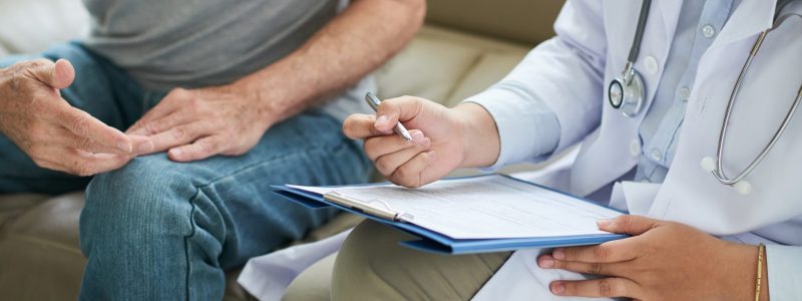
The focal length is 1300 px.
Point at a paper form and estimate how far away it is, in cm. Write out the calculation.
Location: (481, 208)
Opposite edges: (292, 187), (620, 214)
Span in the image = sqrt((620 - 292)^2 + (214 - 187)^2) = 329 px
Actual span ≈ 30.9 cm
Depth = focal length * actual span / span in the image = 1300 * 30.9 / 329 = 122.1 cm
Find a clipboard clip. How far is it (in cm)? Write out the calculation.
Location: (369, 207)
Opposite edges: (323, 195), (412, 219)
Span in the image = sqrt((412 - 323)^2 + (219 - 195)^2) = 92 px
Actual span ≈ 8.2 cm
Depth = focal length * actual span / span in the image = 1300 * 8.2 / 92 = 115.9 cm
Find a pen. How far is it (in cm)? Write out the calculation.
Location: (397, 126)
Opposite edges: (366, 94), (410, 140)
Span in the image = sqrt((410 - 366)^2 + (140 - 94)^2) = 64 px
Actual span ≈ 6.2 cm
Depth = focal length * actual span / span in the image = 1300 * 6.2 / 64 = 125.9 cm
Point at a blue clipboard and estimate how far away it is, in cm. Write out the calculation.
Location: (445, 241)
Opposite edges: (274, 193), (623, 238)
Span in the image = sqrt((623 - 274)^2 + (238 - 193)^2) = 352 px
Actual span ≈ 29.9 cm
Depth = focal length * actual span / span in the image = 1300 * 29.9 / 352 = 110.4 cm
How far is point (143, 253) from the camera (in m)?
1.333
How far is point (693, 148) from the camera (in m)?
1.246
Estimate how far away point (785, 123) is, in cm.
117.6
